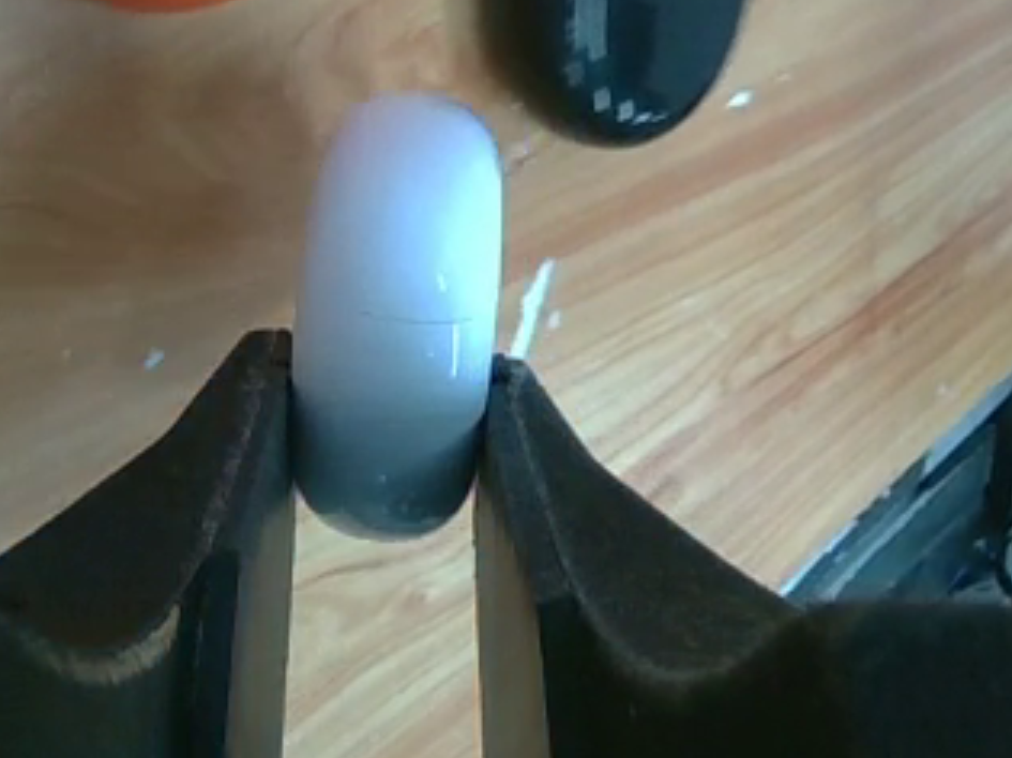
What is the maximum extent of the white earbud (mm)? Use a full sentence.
The longest measurement of the white earbud is around 44 mm.
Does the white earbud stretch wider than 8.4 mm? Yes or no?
Yes
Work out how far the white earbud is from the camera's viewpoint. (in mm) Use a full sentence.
The white earbud sits 115 mm from the camera.
